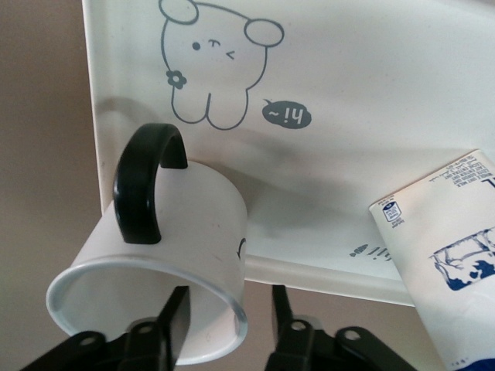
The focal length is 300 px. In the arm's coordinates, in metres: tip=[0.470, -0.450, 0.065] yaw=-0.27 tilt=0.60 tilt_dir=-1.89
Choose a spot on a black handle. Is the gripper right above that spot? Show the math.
Black handle: at (157, 143)
Spot straight below the gripper: (231, 302)
Error right in the image: about -0.028 m
Error up in the image: about 0.089 m
Image right, in the arm's axes = (cos(yaw), sin(yaw)) = (cos(-0.27), sin(-0.27)) = (0.964, -0.267)
Image up, in the arm's axes = (-sin(yaw), cos(yaw)) = (0.267, 0.964)
Move = error right * image right + error up * image up = -0.028 * (0.964, -0.267) + 0.089 * (0.267, 0.964) = (-0.003, 0.093) m
Goal = tip + move = (0.470, -0.450) + (-0.003, 0.093) = (0.467, -0.357) m
Distance to move = sqrt((-0.003)^2 + 0.093^2) = 0.093 m
Lined up (within 0.02 m)? 0.093 >= 0.02, so no
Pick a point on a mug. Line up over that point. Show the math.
Mug: at (171, 231)
Spot straight below the gripper: (231, 302)
Error right in the image: about -0.025 m
Error up in the image: about 0.051 m
Image right, in the arm's axes = (cos(yaw), sin(yaw)) = (cos(-0.27), sin(-0.27)) = (0.964, -0.267)
Image up, in the arm's axes = (-sin(yaw), cos(yaw)) = (0.267, 0.964)
Move = error right * image right + error up * image up = -0.025 * (0.964, -0.267) + 0.051 * (0.267, 0.964) = (-0.010, 0.056) m
Goal = tip + move = (0.470, -0.450) + (-0.010, 0.056) = (0.460, -0.394) m
Distance to move = sqrt((-0.010)^2 + 0.056^2) = 0.057 m
Lined up to begin with (within 0.02 m)? 0.057 >= 0.02, so no
